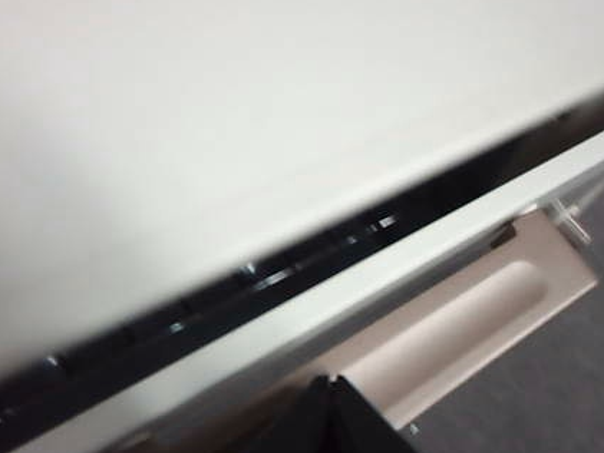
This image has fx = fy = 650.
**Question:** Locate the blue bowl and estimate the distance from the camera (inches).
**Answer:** Not found.

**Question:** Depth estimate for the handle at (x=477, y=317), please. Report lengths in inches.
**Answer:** 6.1 inches.

